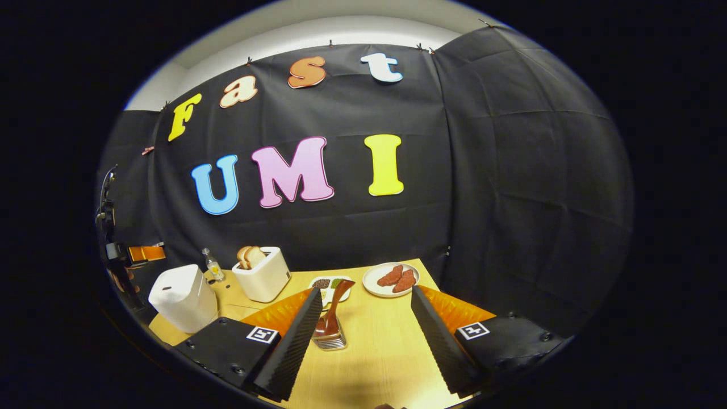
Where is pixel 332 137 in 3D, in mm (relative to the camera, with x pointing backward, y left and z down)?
(-741, 139, -358)

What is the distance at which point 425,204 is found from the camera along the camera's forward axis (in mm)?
866

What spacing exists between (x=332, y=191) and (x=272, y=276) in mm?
473

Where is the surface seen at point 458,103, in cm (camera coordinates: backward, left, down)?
(-67.9, -47.4, -60.6)

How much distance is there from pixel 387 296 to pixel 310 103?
3.080 ft

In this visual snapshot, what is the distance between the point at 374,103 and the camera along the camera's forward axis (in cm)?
73.0

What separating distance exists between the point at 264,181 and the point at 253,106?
453 mm

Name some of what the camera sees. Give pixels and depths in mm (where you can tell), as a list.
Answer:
- wooden table [375,363]
- sectioned dish [328,284]: 612 mm
- rice cooker [182,298]
- wire chopstick holder [329,339]

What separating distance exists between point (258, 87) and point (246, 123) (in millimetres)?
244

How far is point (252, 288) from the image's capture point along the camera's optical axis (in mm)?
476

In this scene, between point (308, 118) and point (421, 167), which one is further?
point (421, 167)

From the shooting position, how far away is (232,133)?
0.649m

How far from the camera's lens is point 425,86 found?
0.735m

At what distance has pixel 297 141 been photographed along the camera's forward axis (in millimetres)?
720

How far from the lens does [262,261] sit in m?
0.544

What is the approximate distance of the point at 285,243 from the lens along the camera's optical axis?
0.809 metres

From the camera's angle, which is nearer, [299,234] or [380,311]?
[380,311]

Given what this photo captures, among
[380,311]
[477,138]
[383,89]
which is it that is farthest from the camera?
[383,89]
